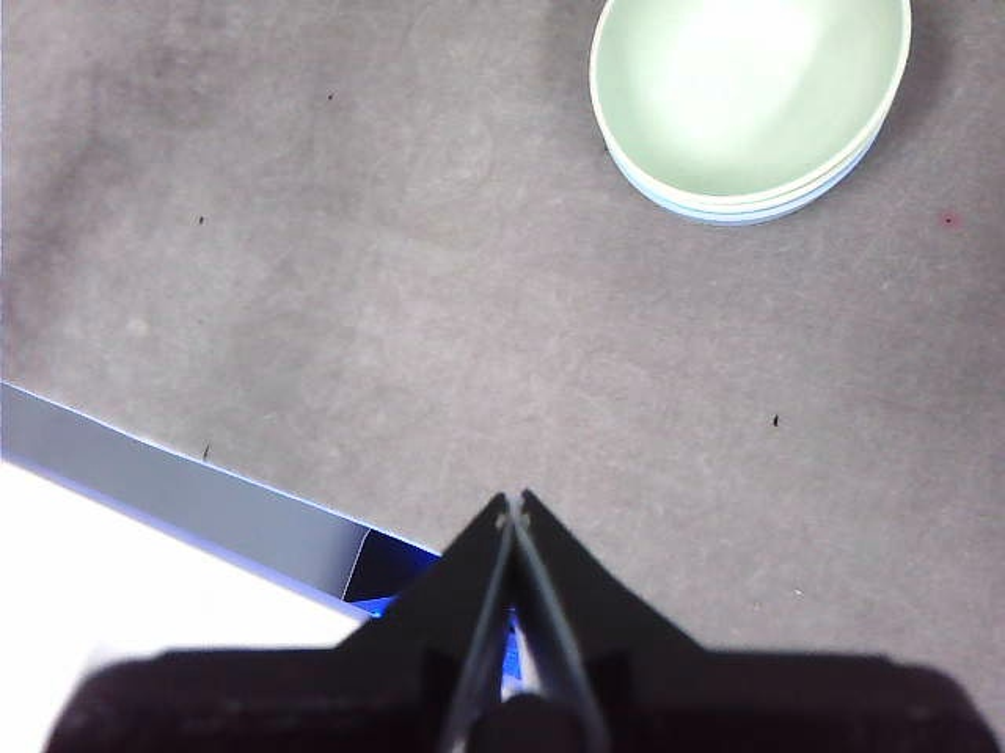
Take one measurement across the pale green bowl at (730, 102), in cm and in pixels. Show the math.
Actual size: about 12.8 cm
Opposite edges: (594, 105), (889, 105)
Size in pixels = 889 - 594 = 295 px
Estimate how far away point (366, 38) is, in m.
0.471
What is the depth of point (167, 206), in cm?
49.7
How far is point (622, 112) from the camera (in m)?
0.364
